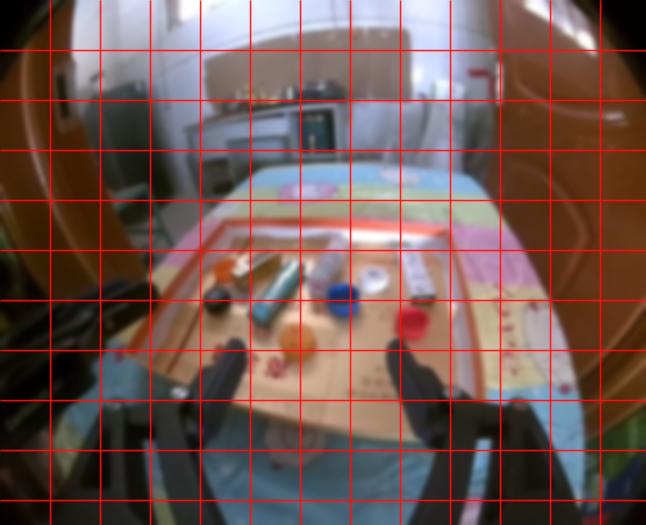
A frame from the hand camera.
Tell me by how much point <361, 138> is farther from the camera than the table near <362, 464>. 162 cm
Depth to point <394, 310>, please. 22 cm
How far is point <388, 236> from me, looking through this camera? 29 cm
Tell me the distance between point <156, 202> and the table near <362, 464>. 292 cm
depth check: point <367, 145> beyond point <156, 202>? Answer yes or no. no
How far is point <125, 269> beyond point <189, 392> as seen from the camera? 20 cm
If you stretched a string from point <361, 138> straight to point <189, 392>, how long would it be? 206 cm
